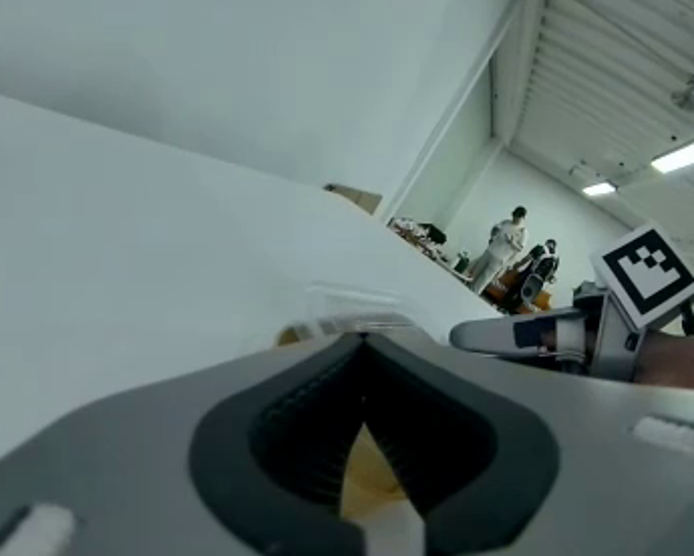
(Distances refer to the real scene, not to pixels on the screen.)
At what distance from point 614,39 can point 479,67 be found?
4.041 ft

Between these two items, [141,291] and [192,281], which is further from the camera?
[192,281]

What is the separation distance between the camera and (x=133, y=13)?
29.9cm

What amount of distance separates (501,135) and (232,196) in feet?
15.308

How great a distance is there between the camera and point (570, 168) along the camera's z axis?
148.77 inches

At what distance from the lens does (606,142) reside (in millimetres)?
2758

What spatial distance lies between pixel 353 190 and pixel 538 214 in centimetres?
394.5

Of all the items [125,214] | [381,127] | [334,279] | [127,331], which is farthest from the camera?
[381,127]

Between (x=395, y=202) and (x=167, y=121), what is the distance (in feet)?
5.255

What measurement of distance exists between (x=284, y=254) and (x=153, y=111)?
38.9cm

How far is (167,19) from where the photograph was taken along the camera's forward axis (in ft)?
1.128

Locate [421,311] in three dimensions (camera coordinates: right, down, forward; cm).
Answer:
(12.2, 5.7, 50.8)

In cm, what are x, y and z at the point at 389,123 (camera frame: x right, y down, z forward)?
(18.7, -66.7, 120.0)

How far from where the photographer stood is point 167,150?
420 mm

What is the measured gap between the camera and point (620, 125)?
89.25 inches

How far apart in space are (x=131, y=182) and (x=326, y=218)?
1.252 ft

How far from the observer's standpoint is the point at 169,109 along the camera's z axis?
1.573 feet

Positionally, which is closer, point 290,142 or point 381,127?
point 290,142

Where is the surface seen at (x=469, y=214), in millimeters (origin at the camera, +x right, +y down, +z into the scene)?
(1844, -887, 4288)

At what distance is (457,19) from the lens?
99.0 cm

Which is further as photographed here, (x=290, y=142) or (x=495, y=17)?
(x=495, y=17)

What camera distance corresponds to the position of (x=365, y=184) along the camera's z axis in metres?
1.428

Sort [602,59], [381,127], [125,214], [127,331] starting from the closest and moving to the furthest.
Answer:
1. [127,331]
2. [125,214]
3. [381,127]
4. [602,59]
